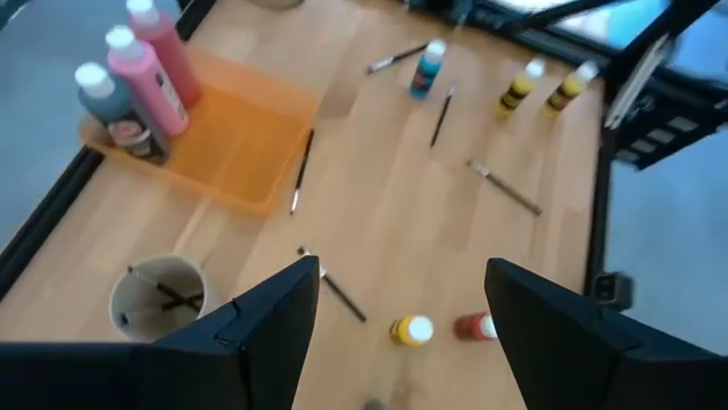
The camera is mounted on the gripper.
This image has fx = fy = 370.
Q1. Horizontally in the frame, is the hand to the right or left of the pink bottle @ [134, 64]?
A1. right

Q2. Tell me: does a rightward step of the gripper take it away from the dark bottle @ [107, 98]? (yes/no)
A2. Yes.

